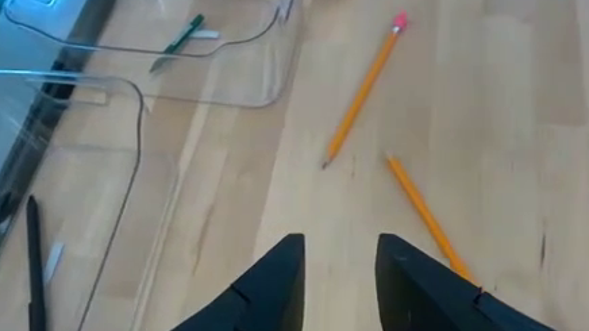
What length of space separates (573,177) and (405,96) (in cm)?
16.5

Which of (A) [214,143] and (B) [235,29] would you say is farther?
(B) [235,29]

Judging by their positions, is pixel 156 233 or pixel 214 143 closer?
pixel 156 233

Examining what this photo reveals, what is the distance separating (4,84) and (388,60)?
1.298 feet

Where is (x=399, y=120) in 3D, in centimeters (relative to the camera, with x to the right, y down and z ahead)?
(10.1, -4.3, 42.1)

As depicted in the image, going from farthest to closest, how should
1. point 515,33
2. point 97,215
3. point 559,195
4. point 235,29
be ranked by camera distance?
point 235,29
point 515,33
point 97,215
point 559,195

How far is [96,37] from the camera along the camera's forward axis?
51.5cm

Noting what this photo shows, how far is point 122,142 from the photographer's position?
446 millimetres

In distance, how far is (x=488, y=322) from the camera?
61 millimetres

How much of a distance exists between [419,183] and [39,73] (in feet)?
1.308

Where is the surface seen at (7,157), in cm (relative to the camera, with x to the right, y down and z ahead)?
(-27.7, -0.8, 42.5)

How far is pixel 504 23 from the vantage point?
0.461 m

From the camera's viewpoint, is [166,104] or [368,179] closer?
[368,179]

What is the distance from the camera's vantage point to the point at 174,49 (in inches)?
19.38

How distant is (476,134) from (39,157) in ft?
1.407

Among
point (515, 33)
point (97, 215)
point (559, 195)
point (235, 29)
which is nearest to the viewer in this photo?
point (559, 195)

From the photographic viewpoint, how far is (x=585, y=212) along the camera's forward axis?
0.360 meters

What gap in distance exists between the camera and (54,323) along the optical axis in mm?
368

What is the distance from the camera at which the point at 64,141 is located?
45.4cm

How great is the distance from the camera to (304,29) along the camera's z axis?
489 millimetres

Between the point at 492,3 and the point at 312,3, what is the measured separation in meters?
0.196

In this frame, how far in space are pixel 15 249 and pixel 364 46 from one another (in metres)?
0.395

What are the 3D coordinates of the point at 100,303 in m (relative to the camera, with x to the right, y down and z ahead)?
(-0.166, 0.118, 0.372)
